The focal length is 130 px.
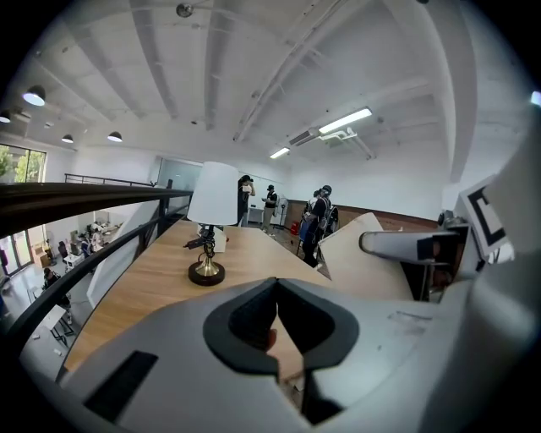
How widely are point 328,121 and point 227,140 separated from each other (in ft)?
12.831

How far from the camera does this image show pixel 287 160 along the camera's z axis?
5.616 m

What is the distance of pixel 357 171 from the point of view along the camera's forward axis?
3.129 meters

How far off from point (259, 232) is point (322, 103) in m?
3.128

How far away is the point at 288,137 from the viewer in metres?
4.009

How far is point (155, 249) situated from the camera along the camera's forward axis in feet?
1.499

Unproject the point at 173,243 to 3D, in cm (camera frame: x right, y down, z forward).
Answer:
(-50.7, 14.8, 56.1)

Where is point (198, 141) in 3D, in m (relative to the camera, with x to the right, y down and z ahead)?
(-2.894, -2.933, 4.240)

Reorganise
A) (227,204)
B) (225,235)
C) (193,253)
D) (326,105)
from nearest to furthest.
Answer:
(227,204) < (193,253) < (225,235) < (326,105)

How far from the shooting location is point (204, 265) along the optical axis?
0.389 m

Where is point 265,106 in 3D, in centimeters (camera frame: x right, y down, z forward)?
(-14.6, -289.4, 276.1)

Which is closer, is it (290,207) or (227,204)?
(227,204)

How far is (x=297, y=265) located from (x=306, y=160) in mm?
5264

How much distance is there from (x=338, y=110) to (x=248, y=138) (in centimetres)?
353.3

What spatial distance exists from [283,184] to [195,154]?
4063mm

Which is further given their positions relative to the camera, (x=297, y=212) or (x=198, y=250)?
(x=297, y=212)

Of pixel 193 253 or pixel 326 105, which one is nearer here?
pixel 193 253

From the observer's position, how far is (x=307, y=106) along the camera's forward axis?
243.5cm

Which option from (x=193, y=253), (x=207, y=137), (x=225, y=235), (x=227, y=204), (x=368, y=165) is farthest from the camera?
(x=207, y=137)

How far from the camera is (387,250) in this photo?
0.098 m

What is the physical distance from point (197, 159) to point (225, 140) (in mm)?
1361

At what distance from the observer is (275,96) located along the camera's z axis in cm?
237.9

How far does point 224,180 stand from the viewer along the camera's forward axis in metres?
0.349
